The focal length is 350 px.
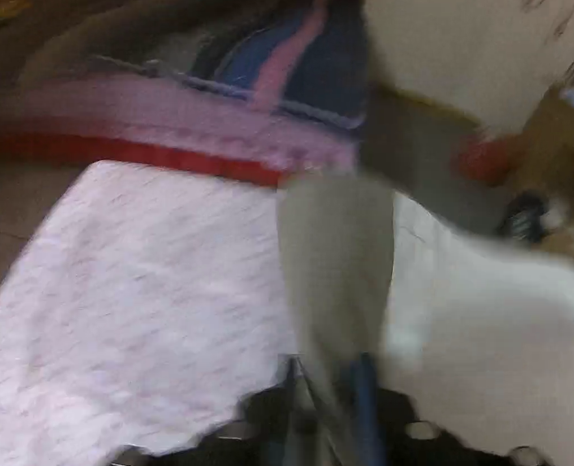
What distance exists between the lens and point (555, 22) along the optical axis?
1.511 metres

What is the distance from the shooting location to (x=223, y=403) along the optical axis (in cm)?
18.1

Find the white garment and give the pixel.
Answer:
(549, 369)

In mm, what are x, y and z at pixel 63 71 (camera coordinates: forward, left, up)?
(974, 816, 608)

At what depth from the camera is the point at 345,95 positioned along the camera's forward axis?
100.3 centimetres

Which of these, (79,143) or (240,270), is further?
(79,143)

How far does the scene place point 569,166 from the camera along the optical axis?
134.5 centimetres

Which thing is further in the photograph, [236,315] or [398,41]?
[398,41]

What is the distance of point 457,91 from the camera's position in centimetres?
215.3

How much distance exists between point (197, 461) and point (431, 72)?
100.93 inches

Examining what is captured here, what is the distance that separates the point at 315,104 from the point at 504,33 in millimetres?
1827

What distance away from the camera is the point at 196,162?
1207 millimetres

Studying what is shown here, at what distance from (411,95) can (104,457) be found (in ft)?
8.529

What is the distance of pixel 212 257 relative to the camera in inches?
9.79

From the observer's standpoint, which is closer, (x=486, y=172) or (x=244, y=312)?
(x=244, y=312)

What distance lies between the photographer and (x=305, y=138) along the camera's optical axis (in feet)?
3.442

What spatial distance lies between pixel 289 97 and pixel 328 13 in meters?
1.139

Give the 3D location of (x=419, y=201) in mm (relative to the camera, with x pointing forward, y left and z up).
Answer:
(1559, -618, 157)
